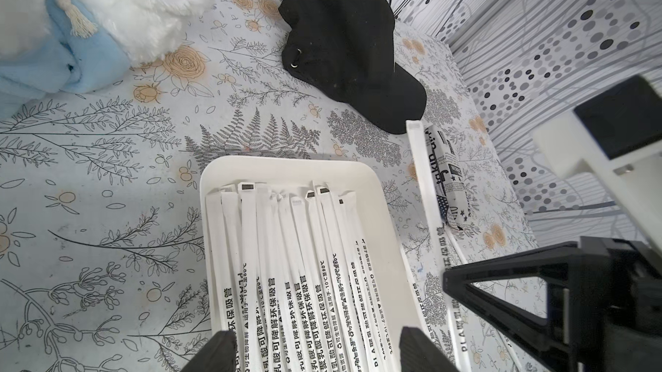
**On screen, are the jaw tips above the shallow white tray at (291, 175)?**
No.

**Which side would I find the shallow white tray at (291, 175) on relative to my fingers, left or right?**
Left.

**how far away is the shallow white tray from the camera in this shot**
0.249 m.

